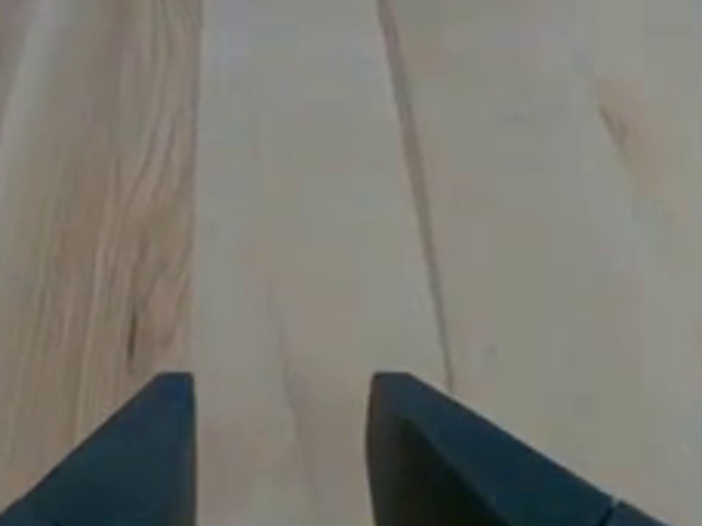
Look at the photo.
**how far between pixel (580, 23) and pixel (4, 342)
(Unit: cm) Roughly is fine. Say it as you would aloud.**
Sixteen centimetres.

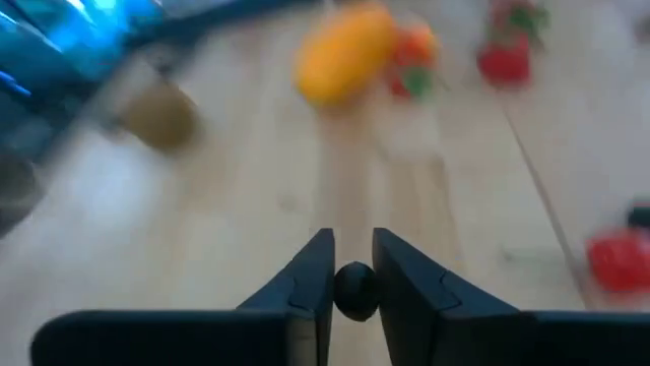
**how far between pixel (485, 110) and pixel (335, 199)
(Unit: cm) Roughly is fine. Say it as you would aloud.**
Twelve centimetres.

